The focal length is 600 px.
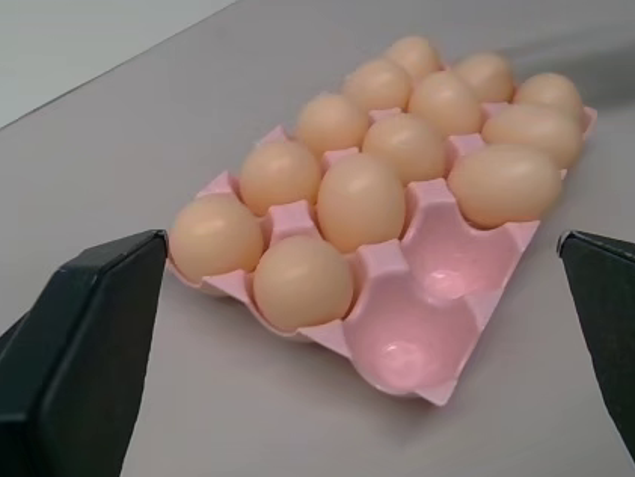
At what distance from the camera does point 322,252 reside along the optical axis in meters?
0.220

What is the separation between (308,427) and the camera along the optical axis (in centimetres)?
20.9

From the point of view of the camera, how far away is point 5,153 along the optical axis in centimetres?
32.7

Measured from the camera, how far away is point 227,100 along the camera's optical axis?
37.4 cm

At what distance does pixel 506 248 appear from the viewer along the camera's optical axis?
0.241 metres

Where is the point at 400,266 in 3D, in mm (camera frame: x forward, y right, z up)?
(226, 31, -10)

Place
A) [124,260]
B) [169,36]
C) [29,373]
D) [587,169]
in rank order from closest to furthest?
[29,373]
[124,260]
[587,169]
[169,36]

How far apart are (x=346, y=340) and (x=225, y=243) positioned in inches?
2.38

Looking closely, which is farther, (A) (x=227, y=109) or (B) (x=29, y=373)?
(A) (x=227, y=109)

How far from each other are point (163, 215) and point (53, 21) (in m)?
0.264

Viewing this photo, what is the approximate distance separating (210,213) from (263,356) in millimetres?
60

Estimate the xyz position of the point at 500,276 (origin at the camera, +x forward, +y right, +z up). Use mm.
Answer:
(234, 71, -15)

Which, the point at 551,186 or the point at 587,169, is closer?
the point at 551,186

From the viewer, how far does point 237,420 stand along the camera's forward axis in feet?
0.694

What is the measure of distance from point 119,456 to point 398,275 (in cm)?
15.8

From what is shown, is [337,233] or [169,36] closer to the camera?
[337,233]

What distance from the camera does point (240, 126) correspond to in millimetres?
353

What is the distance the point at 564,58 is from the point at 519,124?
184 millimetres

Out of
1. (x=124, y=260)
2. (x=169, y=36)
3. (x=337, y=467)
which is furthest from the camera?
(x=169, y=36)

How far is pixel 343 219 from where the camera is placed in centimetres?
23.9

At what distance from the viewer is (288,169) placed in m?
0.256

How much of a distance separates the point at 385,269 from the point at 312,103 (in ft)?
0.344

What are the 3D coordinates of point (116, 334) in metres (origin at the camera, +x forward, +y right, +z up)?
(0.078, -0.026, -0.013)
